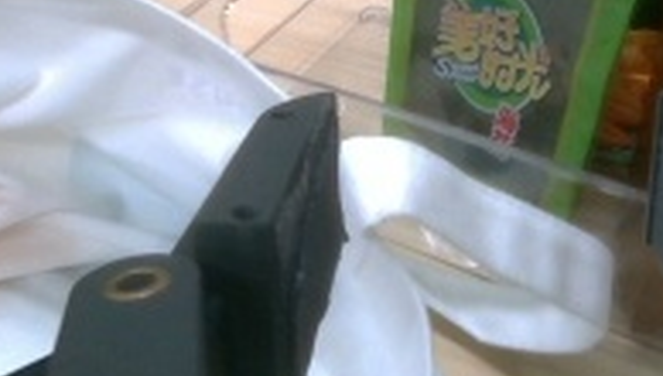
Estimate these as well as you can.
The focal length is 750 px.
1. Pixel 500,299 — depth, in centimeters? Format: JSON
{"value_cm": 27.0}
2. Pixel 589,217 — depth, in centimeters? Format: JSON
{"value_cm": 23.4}
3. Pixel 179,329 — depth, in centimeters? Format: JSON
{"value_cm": 6.5}
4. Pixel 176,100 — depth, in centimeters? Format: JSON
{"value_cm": 29.4}
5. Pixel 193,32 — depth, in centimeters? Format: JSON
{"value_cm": 20.3}
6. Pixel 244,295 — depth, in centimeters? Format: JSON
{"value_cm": 7.5}
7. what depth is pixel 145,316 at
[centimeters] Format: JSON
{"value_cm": 6.7}
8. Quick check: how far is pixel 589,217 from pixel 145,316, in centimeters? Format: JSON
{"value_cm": 19.4}
